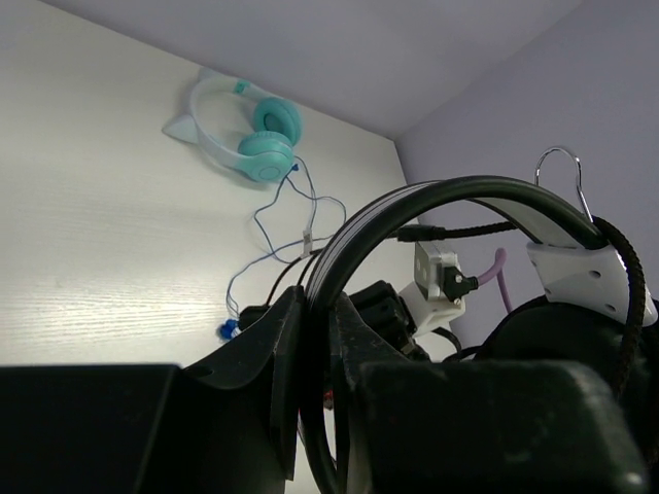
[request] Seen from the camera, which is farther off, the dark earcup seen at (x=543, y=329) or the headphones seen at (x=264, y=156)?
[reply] The headphones, it's more distant.
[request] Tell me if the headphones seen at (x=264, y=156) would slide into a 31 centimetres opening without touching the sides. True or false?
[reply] True
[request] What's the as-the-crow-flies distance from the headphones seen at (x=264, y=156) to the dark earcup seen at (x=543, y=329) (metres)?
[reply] Somewhere around 0.502 metres.
